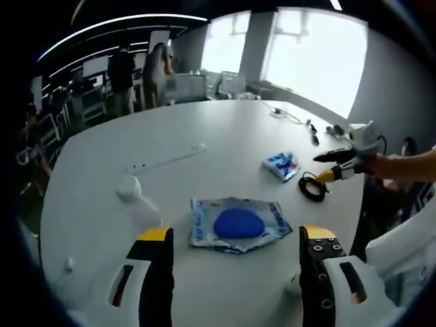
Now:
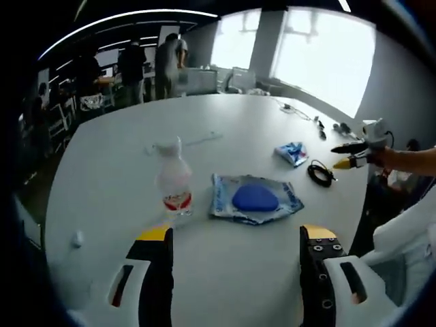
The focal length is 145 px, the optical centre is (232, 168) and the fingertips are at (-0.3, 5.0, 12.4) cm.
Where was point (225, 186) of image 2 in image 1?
[205, 211]
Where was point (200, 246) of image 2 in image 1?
[181, 277]
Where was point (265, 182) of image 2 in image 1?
[250, 203]
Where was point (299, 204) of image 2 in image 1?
[287, 228]
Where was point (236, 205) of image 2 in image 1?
[217, 232]
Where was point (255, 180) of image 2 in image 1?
[238, 203]
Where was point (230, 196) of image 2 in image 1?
[211, 223]
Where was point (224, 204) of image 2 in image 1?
[205, 232]
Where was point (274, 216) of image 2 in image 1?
[260, 243]
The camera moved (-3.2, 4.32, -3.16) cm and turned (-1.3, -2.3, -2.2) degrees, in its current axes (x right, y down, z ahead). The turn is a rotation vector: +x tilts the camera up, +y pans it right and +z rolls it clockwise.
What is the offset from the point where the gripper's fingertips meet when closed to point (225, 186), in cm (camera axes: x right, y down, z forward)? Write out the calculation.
Match in image 1: (205, 211)
Lens distortion: too large to triangulate
Depth by eye: about 33.8 cm
Right of the camera = (x - centre x) * depth / focal length = (225 - 232) * 33.8 / 145 = -1.6 cm
Down from the camera = (y - centre y) * depth / focal length = (186 - 168) * 33.8 / 145 = 4.2 cm
From the fingertips = (right, down, depth) - fingertips = (-1.6, 4.2, 33.8) - (-0.3, 5.0, 12.4) = (-1.3, -0.8, 21.4) cm
If I closed now, would that point be between the fingertips? no
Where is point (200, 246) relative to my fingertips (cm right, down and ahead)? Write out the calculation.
Match in image 1: (181, 277)
Lens distortion: too large to triangulate
Depth by eye: about 23.4 cm
Right of the camera: about -5.9 cm
Down from the camera: about 14.5 cm
From the fingertips = (right, down, depth) - fingertips = (-5.9, 14.5, 23.4) - (-0.3, 5.0, 12.4) = (-5.6, 9.5, 11.0) cm
If I closed now, would that point be between the fingertips? no
